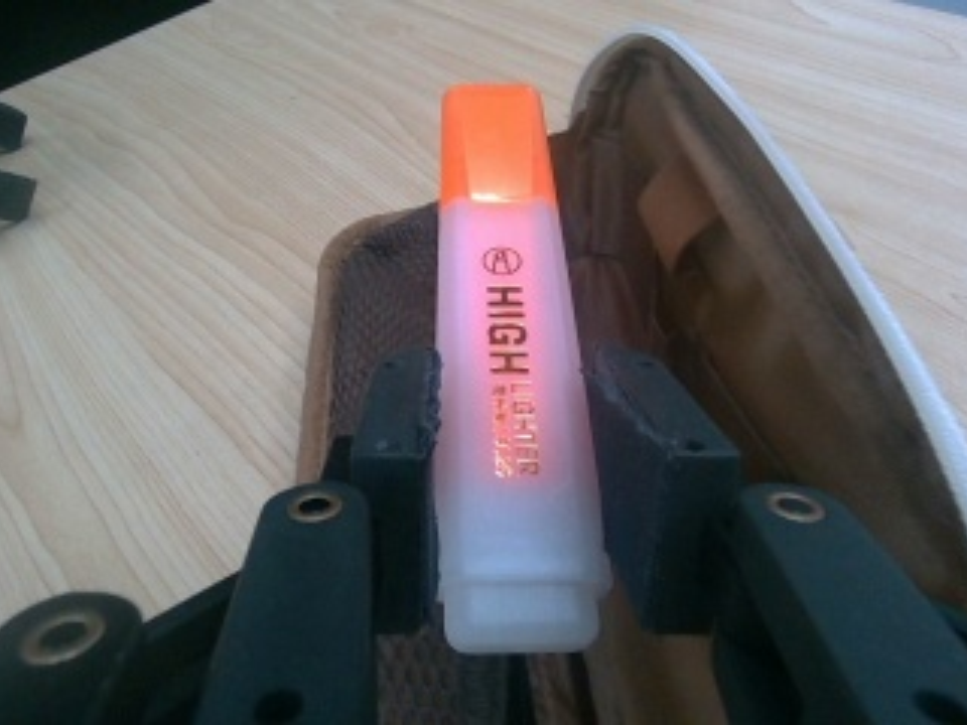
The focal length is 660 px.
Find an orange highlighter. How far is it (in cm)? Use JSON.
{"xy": [524, 584], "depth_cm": 7.8}
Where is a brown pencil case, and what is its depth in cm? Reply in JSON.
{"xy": [720, 279], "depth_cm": 14.2}
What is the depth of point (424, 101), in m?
0.371
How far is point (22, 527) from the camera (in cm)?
22.2
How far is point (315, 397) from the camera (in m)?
0.197
